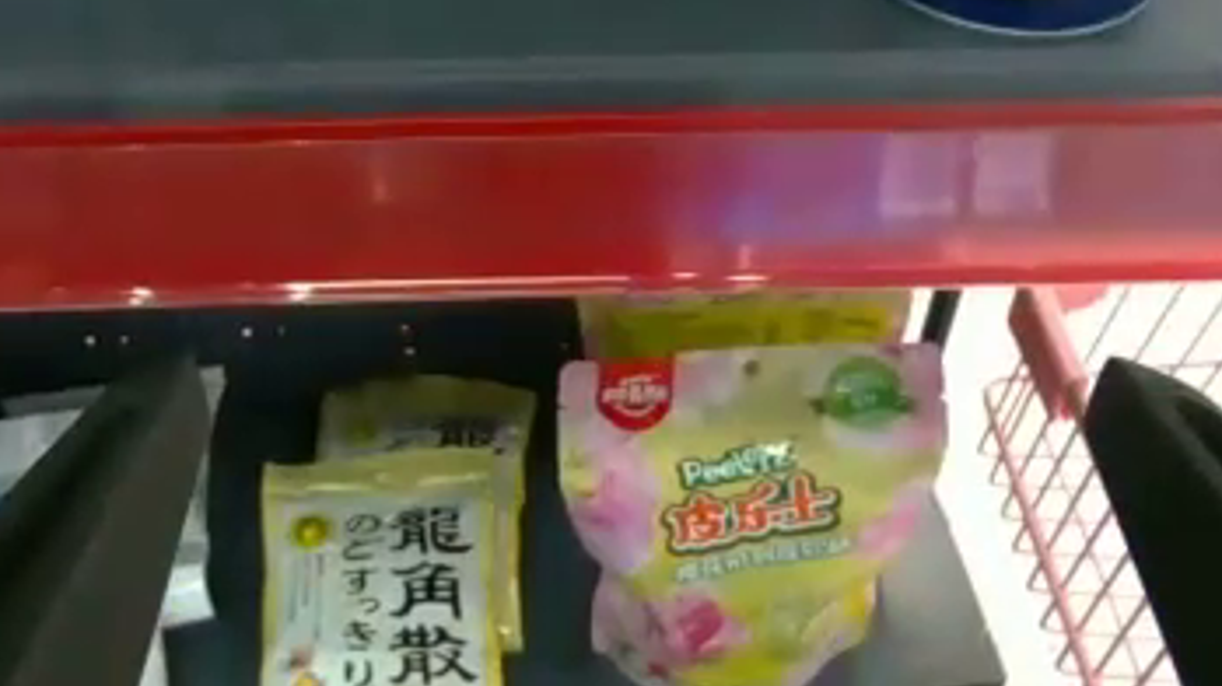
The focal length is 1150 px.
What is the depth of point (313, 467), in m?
0.663
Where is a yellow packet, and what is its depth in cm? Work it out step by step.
Position in the image: (383, 523)
Endpoints: (263, 621), (491, 616)
Apparent span = √((491 - 263)² + (621 - 616)²) = 228 px
Real span ≈ 12.0 cm
Distance = focal length · real span / apparent span = 1150 · 12.0 / 228 = 60.5 cm
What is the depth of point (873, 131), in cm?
23.9
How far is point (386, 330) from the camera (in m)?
0.700
